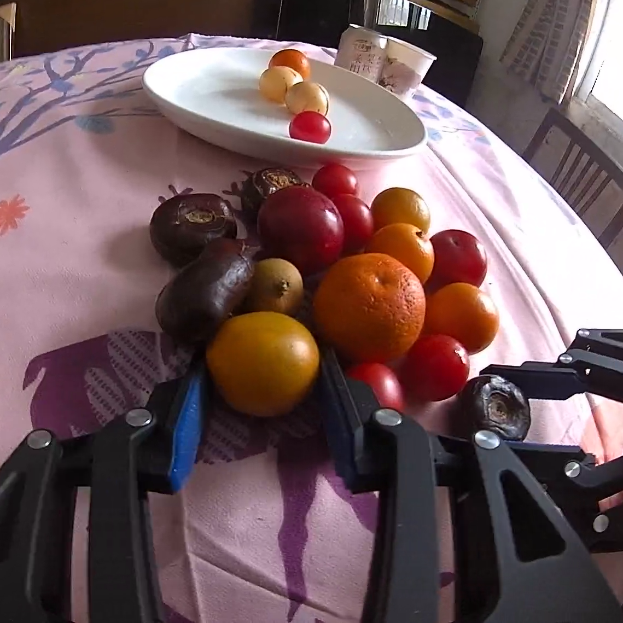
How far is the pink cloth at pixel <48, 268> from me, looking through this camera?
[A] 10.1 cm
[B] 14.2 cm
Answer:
[B]
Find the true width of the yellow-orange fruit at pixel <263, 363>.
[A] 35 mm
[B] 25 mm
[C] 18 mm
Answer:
[A]
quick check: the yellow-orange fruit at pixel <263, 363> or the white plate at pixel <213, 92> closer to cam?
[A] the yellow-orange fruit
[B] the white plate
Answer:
[A]
